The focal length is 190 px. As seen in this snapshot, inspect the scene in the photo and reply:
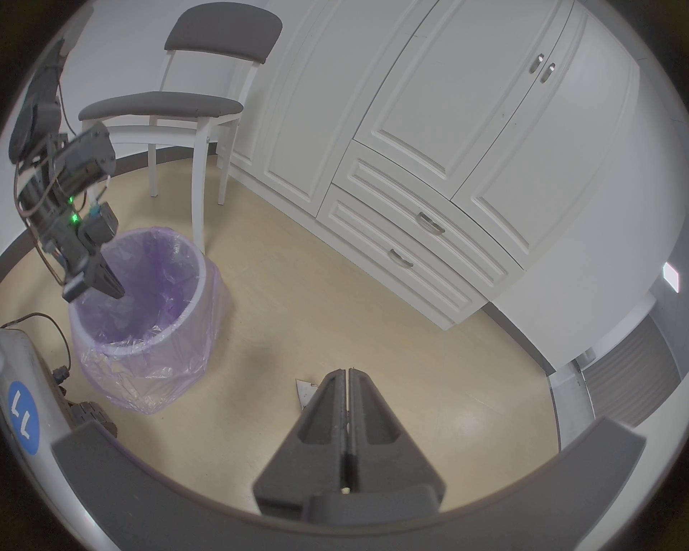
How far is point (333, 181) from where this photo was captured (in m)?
0.680

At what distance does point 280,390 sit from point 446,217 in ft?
2.325

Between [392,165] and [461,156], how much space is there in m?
0.228

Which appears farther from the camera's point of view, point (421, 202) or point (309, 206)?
point (309, 206)

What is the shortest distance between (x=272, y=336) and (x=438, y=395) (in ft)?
1.954

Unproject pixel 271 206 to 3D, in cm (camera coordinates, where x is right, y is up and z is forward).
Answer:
(-37.3, 35.5, 87.2)

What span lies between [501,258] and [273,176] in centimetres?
100.6

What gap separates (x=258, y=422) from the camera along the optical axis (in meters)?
0.310

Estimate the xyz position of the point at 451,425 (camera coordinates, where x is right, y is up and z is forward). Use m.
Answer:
(0.368, -0.515, 0.481)

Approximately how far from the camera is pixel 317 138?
2.015ft

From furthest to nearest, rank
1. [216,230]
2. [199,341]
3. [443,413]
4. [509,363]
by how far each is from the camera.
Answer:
[509,363] → [216,230] → [443,413] → [199,341]

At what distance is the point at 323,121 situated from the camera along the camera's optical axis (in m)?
0.569

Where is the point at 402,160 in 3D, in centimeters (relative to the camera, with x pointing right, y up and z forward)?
(19.1, 38.3, 54.2)

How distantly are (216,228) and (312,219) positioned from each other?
41.0cm

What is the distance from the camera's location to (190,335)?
20.0cm

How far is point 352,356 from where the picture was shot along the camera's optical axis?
20.77 inches

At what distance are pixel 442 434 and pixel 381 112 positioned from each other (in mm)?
1076

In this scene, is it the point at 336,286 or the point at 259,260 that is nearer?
the point at 259,260

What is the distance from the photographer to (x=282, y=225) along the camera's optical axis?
31.70 inches

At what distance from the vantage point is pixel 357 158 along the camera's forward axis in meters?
0.597

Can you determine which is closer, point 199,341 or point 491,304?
point 199,341

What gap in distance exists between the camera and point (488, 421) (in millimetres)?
540

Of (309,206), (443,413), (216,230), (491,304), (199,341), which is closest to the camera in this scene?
(199,341)
